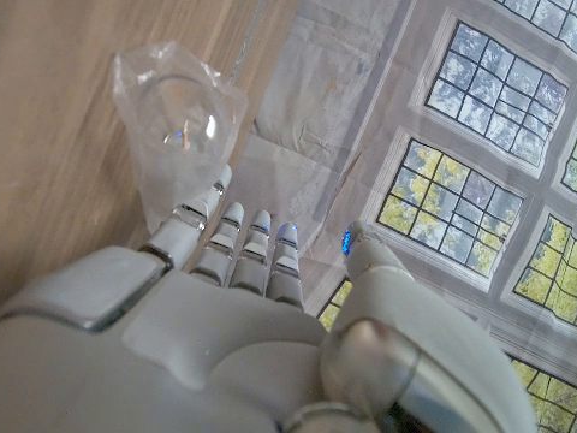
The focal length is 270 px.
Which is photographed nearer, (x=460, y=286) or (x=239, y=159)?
(x=239, y=159)

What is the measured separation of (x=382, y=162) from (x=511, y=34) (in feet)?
1.156

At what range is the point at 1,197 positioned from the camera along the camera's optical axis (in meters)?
0.068

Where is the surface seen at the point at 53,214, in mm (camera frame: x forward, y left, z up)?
(89, 85, 1)

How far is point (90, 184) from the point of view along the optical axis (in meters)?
0.104

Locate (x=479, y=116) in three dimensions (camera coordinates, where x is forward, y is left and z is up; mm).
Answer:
(574, -372, 182)

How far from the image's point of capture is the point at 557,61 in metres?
0.607

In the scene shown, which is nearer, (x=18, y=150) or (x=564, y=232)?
(x=18, y=150)

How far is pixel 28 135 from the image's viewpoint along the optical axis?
7.0cm

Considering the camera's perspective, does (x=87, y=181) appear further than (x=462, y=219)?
No

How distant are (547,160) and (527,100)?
0.122m

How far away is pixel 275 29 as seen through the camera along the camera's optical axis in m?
0.392

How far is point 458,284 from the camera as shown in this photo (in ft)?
1.858

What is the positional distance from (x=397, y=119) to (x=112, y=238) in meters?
0.542

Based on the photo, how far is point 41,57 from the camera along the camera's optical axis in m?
0.066

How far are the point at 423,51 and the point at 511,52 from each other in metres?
0.181

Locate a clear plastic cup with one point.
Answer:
(174, 126)

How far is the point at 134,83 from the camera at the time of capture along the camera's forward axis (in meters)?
0.100
